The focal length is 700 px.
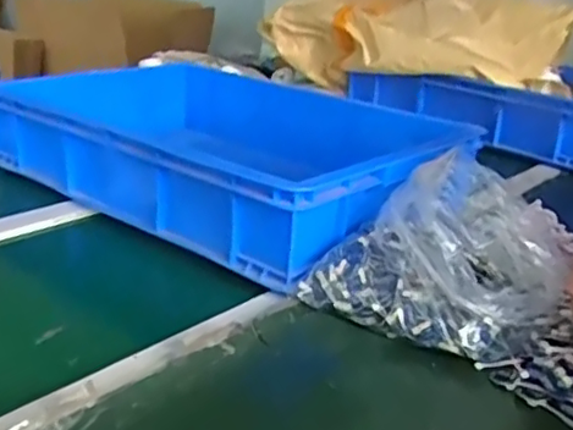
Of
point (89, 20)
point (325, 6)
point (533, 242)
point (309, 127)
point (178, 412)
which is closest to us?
point (178, 412)

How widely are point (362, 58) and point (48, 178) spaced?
0.761 m

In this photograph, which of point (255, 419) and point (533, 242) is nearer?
point (255, 419)

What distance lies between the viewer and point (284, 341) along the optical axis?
0.638 m

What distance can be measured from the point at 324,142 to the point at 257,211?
43.4 centimetres

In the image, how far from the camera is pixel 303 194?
2.232 feet

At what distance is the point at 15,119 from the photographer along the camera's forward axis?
3.144 feet

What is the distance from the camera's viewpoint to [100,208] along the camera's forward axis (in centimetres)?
89.9

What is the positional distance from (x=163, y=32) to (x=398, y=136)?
148.3 centimetres

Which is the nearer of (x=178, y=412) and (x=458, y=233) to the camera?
(x=178, y=412)

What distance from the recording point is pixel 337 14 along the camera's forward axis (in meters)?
1.467

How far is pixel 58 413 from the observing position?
19.33 inches

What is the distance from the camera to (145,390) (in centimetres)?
54.0

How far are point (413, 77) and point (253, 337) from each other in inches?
35.60

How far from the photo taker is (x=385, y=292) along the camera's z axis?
0.668 meters

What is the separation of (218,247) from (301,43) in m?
0.909

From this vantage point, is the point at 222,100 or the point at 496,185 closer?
the point at 496,185

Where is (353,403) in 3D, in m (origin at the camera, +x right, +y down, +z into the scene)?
(0.054, 0.154, 0.576)

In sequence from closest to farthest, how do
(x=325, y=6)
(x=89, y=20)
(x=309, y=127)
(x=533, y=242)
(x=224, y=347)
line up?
(x=224, y=347), (x=533, y=242), (x=309, y=127), (x=325, y=6), (x=89, y=20)

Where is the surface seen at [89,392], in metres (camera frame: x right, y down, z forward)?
(-0.144, 0.130, 0.509)

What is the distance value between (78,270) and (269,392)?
1.544 ft

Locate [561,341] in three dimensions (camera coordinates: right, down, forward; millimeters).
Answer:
(255, 118, 669)

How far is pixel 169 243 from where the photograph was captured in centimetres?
83.8
